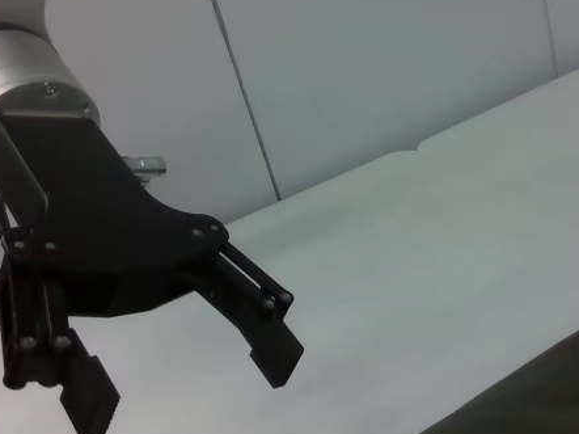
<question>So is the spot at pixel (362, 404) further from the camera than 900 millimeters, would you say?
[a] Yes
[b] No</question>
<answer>[b] No</answer>
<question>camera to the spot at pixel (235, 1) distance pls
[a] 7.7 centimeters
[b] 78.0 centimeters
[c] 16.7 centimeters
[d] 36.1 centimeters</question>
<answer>[b] 78.0 centimeters</answer>
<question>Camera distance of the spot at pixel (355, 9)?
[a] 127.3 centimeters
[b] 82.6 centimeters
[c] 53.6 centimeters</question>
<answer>[b] 82.6 centimeters</answer>
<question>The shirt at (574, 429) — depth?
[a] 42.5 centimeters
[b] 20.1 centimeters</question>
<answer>[a] 42.5 centimeters</answer>
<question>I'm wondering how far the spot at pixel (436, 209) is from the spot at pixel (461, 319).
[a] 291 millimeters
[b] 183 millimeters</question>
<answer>[b] 183 millimeters</answer>
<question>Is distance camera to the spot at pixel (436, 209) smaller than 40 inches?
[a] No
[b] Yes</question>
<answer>[b] Yes</answer>
